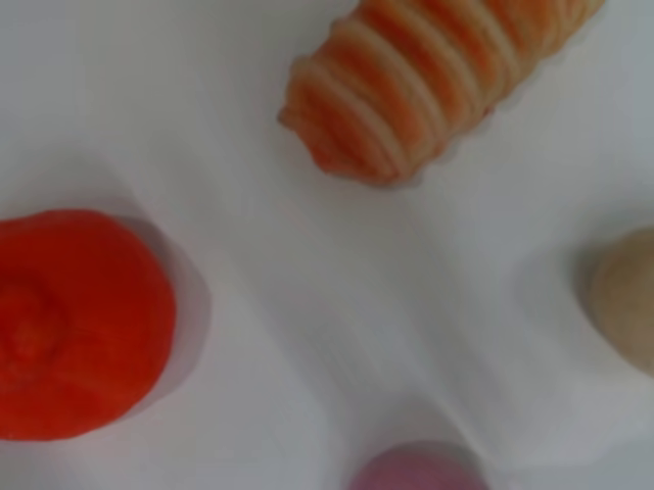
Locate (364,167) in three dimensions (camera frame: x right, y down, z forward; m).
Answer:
(0.011, -0.028, 0.221)

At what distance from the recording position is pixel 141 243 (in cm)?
24.2

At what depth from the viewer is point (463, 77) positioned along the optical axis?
0.676 ft

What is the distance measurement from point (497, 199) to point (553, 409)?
0.286 ft

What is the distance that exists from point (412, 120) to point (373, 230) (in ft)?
0.180

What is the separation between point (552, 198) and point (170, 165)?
15.3 cm

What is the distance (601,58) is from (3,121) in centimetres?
23.8

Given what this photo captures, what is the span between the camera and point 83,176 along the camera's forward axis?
0.811ft

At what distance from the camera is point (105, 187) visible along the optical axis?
0.247 m

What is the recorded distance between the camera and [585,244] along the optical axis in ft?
0.817

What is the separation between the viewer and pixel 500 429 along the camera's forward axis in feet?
0.819

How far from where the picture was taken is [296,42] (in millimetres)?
249

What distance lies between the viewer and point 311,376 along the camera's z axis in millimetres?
250

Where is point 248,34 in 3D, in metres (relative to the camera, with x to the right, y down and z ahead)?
(-0.034, -0.085, 0.250)

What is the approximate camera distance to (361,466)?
0.250m

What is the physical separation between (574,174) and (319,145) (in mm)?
104

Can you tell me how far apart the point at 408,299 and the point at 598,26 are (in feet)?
0.432

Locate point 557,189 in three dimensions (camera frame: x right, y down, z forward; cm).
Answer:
(8.9, -2.3, 24.8)
